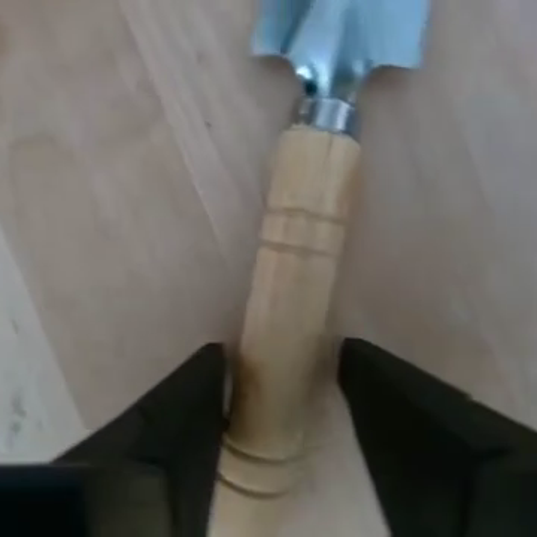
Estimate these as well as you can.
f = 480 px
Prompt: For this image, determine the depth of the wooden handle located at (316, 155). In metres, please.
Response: Approx. 0.081 metres.

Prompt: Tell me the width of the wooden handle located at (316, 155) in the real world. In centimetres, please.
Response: Approx. 1.4 centimetres.

